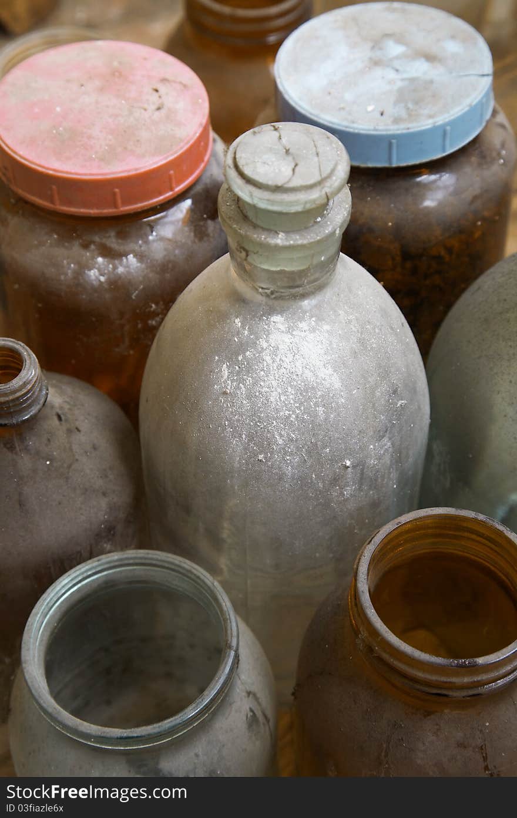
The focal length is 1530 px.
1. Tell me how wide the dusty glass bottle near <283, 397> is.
112 millimetres
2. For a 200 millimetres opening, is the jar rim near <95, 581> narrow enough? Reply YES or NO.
YES
